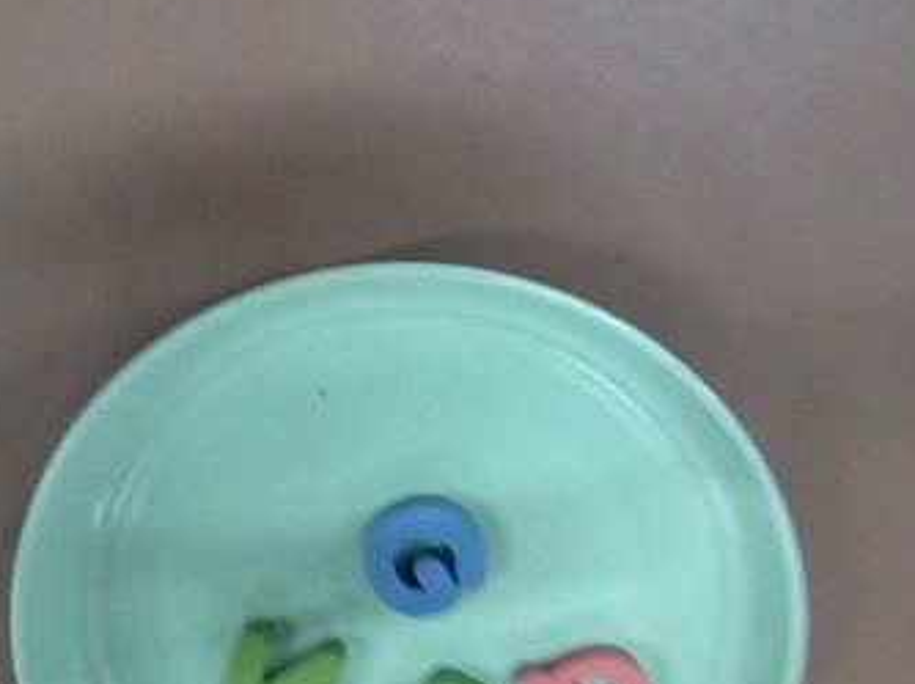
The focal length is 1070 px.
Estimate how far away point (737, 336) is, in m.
0.271
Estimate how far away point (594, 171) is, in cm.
25.9
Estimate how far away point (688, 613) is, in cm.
28.7
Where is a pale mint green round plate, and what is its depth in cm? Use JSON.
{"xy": [215, 490], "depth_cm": 27.7}
